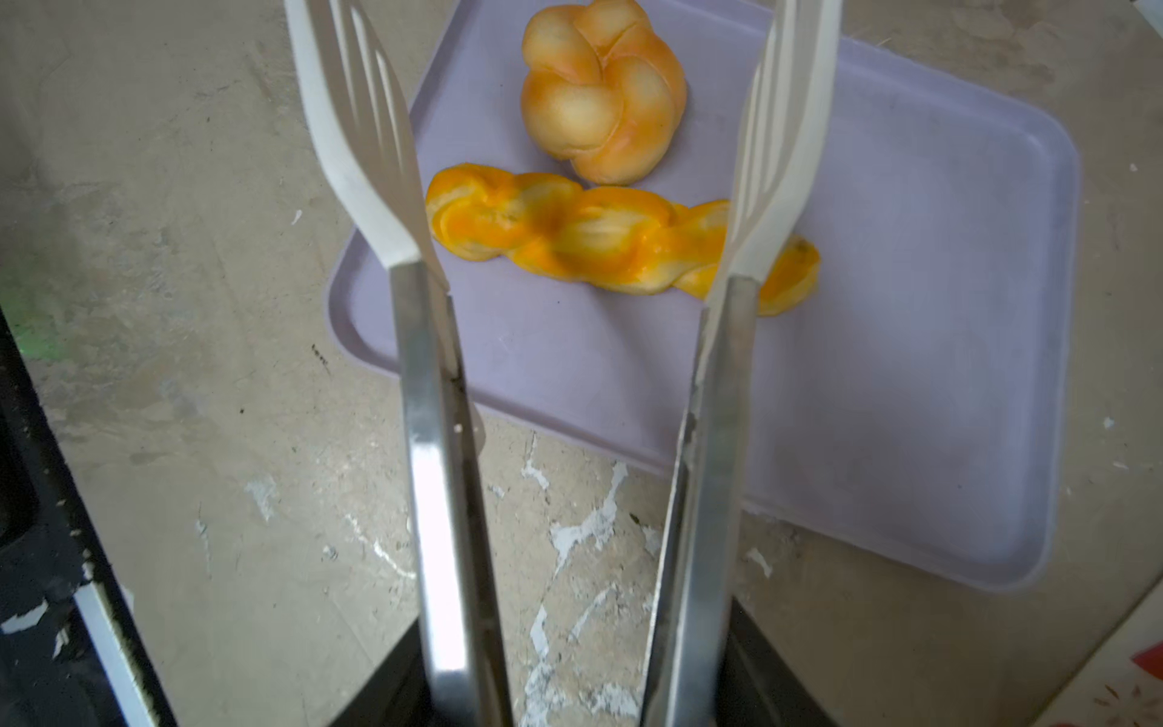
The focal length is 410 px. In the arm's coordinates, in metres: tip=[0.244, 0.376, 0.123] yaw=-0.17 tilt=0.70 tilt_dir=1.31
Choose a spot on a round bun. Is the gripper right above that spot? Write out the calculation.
Round bun: at (603, 94)
Going straight down, the gripper lands at: (562, 526)
Error right in the image ≈ 0.015 m
Error up in the image ≈ 0.194 m
Image right, in the arm's axes = (cos(yaw), sin(yaw)) = (cos(-0.17), sin(-0.17)) = (0.986, -0.169)
Image up, in the arm's axes = (-sin(yaw), cos(yaw)) = (0.169, 0.986)
Move = error right * image right + error up * image up = 0.015 * (0.986, -0.169) + 0.194 * (0.169, 0.986) = (0.048, 0.189) m
New position = tip + move = (0.244, 0.376) + (0.048, 0.189) = (0.292, 0.565) m
Length of the move = sqrt(0.048^2 + 0.189^2) = 0.195 m
Lined up (within 0.02 m)? 0.195 >= 0.02, so no
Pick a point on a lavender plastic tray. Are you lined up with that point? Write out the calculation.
Lavender plastic tray: at (910, 374)
Going straight down, the gripper lands at: (562, 526)
Error right in the image ≈ 0.191 m
Error up in the image ≈ 0.074 m
Image right, in the arm's axes = (cos(yaw), sin(yaw)) = (cos(-0.17), sin(-0.17)) = (0.986, -0.169)
Image up, in the arm's axes = (-sin(yaw), cos(yaw)) = (0.169, 0.986)
Move = error right * image right + error up * image up = 0.191 * (0.986, -0.169) + 0.074 * (0.169, 0.986) = (0.201, 0.041) m
New position = tip + move = (0.244, 0.376) + (0.201, 0.041) = (0.445, 0.417) m
Length of the move = sqrt(0.201^2 + 0.041^2) = 0.205 m
Lined up (within 0.02 m)? 0.205 >= 0.02, so no
